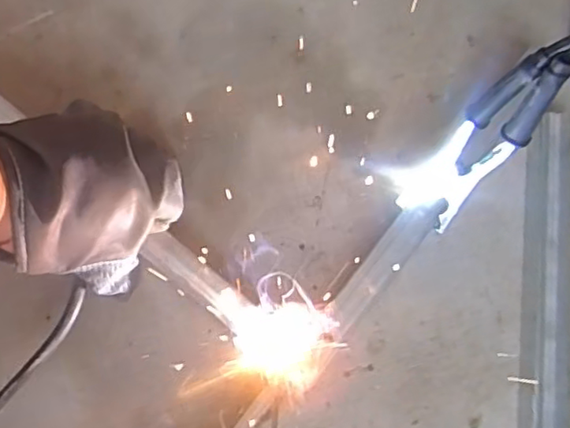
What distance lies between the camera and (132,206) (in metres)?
0.393

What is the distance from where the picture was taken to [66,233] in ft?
1.219

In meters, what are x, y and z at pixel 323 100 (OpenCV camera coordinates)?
(0.032, -0.093, 0.509)

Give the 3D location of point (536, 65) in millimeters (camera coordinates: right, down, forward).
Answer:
(144, -85, 360)

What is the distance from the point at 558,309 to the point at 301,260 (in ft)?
0.615

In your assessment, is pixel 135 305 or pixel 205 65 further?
pixel 205 65

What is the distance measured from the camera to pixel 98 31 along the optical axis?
51.8 cm

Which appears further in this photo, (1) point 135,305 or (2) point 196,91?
(2) point 196,91

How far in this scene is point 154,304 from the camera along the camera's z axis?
0.454 m

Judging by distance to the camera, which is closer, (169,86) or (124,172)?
(124,172)

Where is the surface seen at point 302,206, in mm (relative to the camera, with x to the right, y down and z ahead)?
(14, -6, 489)

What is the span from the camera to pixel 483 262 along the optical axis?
490 mm

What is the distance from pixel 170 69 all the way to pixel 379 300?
25.5 centimetres

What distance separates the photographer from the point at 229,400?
438mm

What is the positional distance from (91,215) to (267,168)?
0.543ft

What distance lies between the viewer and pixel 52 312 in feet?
1.483

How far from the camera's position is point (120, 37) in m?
0.516

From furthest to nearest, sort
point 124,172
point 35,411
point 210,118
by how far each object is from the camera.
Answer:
1. point 210,118
2. point 35,411
3. point 124,172

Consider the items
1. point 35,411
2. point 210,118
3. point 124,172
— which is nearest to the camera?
point 124,172

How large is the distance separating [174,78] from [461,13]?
25.3cm

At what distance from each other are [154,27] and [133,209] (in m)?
0.201

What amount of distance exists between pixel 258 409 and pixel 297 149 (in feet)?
0.667

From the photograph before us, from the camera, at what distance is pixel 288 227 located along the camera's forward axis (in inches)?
19.10
